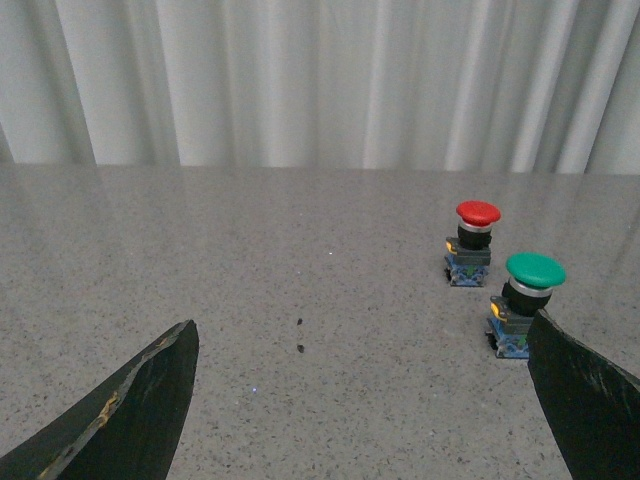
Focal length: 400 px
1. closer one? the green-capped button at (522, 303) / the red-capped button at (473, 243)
green-capped button
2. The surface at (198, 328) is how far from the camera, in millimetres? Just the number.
328
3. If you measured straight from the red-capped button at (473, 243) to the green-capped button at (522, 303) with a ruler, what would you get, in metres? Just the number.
0.093
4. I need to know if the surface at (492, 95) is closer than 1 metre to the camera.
yes
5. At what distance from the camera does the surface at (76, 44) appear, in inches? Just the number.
23.5
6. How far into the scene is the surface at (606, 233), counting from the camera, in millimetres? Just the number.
489
